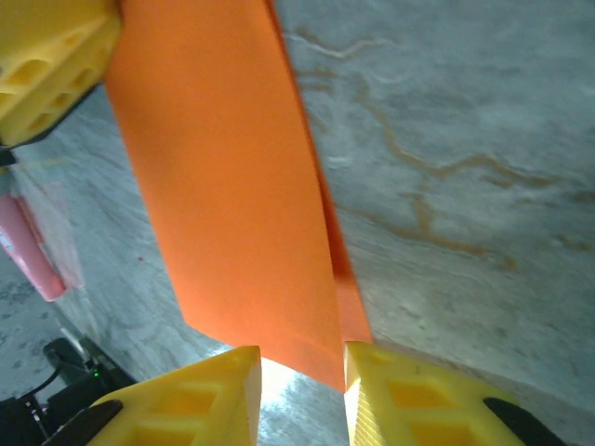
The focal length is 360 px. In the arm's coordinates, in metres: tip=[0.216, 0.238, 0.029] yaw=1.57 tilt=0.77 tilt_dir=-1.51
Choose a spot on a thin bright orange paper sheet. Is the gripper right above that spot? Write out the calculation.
Thin bright orange paper sheet: at (203, 90)
Spot straight below the gripper: (339, 329)
Gap right in the image ≈ -0.049 m
Gap up in the image ≈ 0.061 m
Image right, in the arm's axes = (cos(yaw), sin(yaw)) = (cos(1.57), sin(1.57)) = (0.001, 1.000)
Image up, in the arm's axes = (-sin(yaw), cos(yaw)) = (-1.000, 0.001)
Move = gap right · image right + gap up · image up = -0.049 · (0.001, 1.000) + 0.061 · (-1.000, 0.001) = (-0.061, -0.049) m
Target = tip + move = (0.216, 0.238) + (-0.061, -0.049) = (0.155, 0.189) m
Distance to move = √((-0.061)² + (-0.049)²) = 0.078 m
Lined up (within 0.02 m)? 0.078 ≥ 0.02, so no
